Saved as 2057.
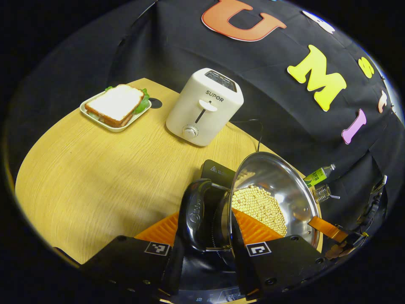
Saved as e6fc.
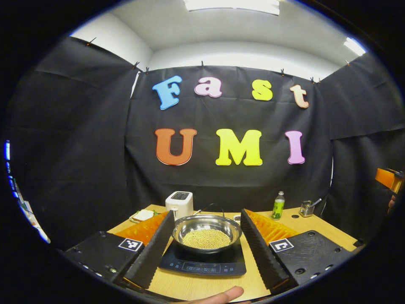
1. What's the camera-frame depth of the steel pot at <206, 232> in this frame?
About 46.6 centimetres
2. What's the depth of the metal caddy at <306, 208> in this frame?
About 55.7 centimetres
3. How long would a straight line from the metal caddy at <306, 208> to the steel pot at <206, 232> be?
About 61.1 centimetres
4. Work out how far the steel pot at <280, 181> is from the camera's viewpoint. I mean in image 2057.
About 23.3 centimetres
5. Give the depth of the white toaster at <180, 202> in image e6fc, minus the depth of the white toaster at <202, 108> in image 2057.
39.1 centimetres
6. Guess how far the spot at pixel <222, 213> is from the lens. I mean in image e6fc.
About 79.2 centimetres
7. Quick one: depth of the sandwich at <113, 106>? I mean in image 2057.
About 20.7 centimetres
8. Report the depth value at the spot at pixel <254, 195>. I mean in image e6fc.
About 88.8 centimetres
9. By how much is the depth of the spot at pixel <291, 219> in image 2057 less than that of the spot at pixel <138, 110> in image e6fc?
76.2 centimetres
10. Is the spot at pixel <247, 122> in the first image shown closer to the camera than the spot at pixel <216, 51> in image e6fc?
Yes
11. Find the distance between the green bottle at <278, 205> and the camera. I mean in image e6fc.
About 60.1 centimetres
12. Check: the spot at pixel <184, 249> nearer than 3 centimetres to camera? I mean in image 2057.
No
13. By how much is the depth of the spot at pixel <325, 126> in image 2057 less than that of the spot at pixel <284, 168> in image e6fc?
36.2 centimetres
